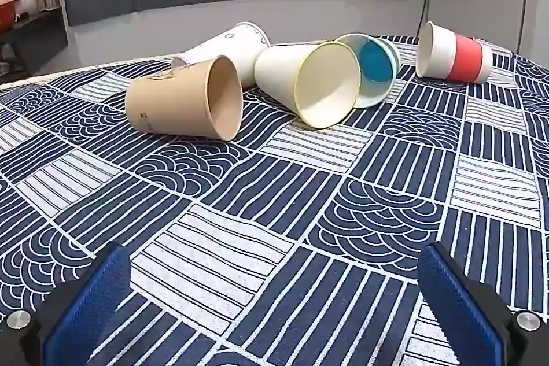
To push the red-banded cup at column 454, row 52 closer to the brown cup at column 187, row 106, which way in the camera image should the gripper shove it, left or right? left
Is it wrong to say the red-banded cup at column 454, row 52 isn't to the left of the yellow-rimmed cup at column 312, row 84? no
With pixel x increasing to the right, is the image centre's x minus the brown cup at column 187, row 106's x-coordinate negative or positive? positive
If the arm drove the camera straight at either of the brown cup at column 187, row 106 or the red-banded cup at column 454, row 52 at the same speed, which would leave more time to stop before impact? the red-banded cup
